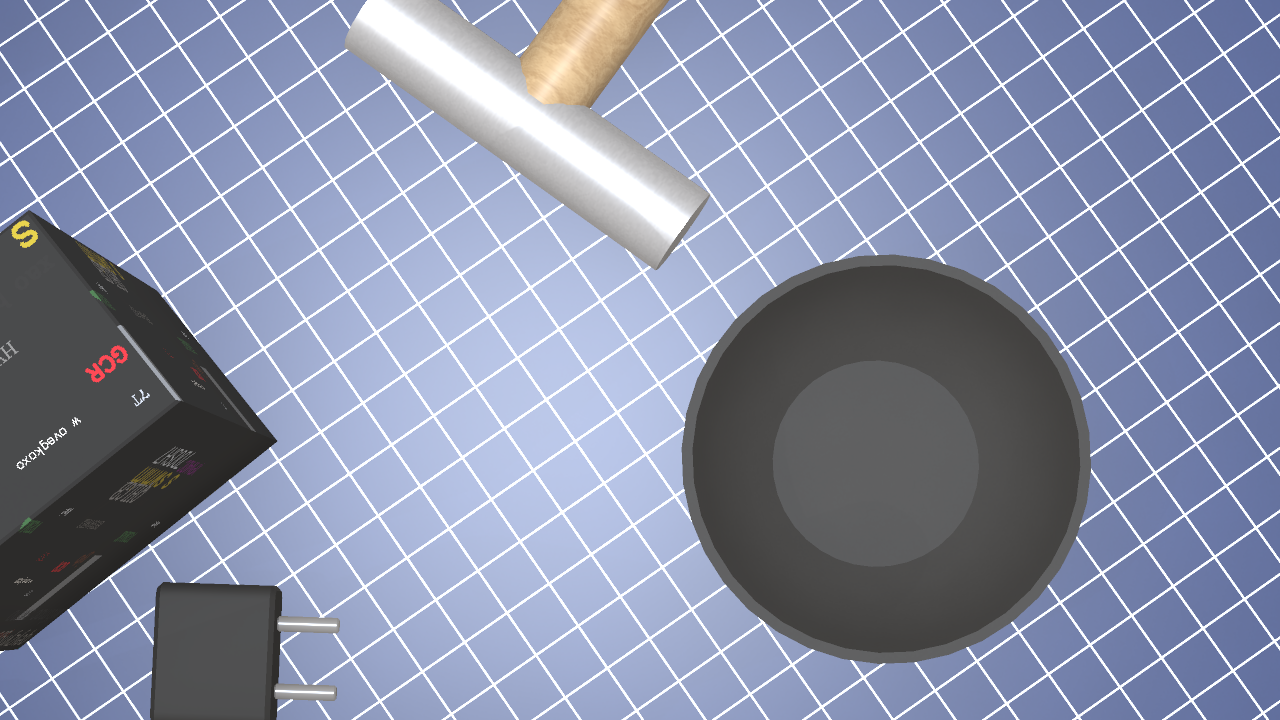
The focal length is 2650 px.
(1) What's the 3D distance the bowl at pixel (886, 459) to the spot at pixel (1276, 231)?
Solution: I get 13.2 centimeters.
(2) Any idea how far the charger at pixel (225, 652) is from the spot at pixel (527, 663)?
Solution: Straight line: 8.6 centimeters.
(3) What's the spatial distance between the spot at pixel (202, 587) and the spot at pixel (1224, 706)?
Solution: 29.2 centimeters
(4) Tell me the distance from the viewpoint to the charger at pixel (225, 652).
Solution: Somewhere near 74.2 centimeters.
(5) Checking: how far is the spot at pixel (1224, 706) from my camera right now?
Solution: It's about 75.9 centimeters away.
